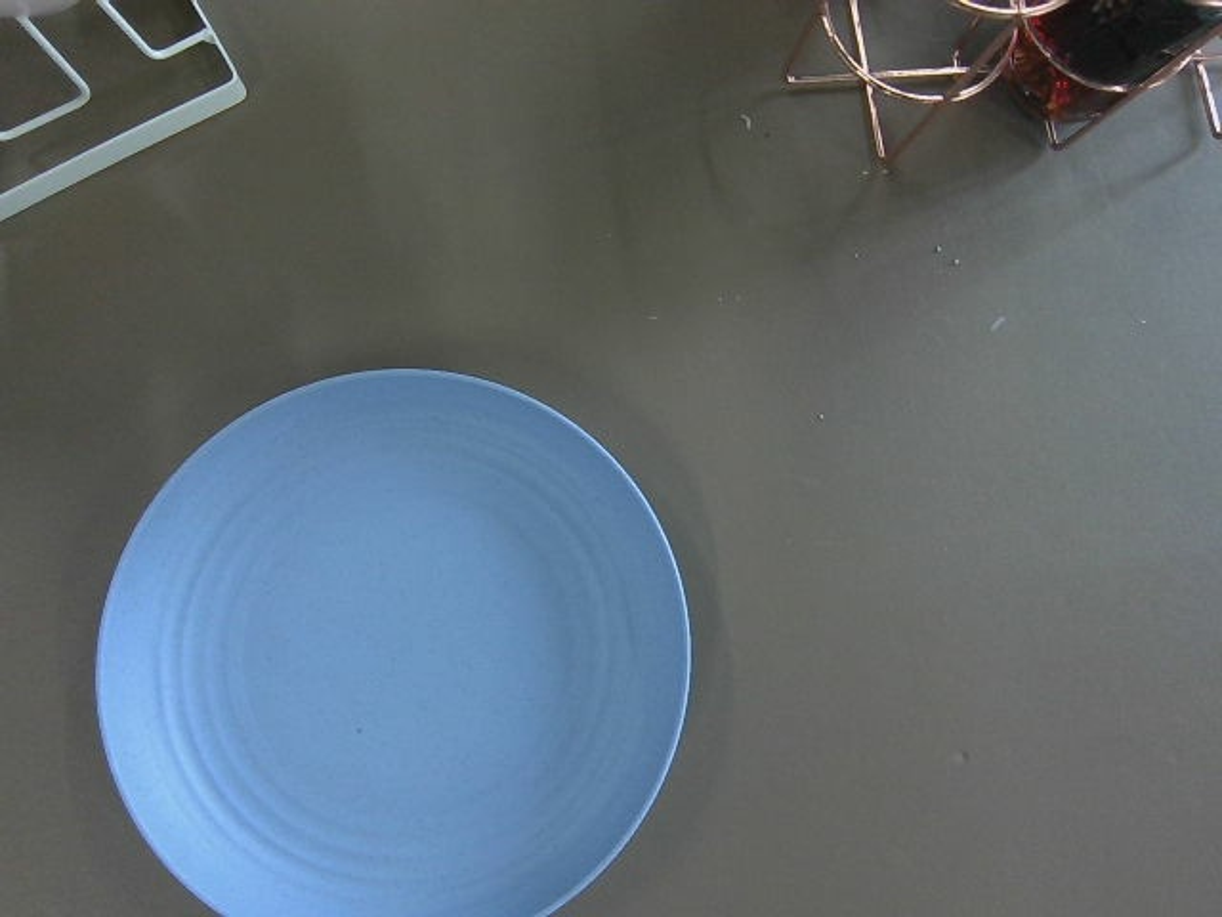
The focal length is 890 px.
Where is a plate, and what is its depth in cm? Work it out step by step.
Position in the image: (396, 648)
Edge pixels: (100, 643), (688, 643)
Span in pixels = 688 - 100 = 588 px
Physical span ≈ 22.6 cm
Distance = focal length × physical span / span in pixels = 890 × 22.6 / 588 = 34.2 cm
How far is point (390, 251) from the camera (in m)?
0.389
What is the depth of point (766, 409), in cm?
39.9
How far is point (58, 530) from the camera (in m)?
0.361
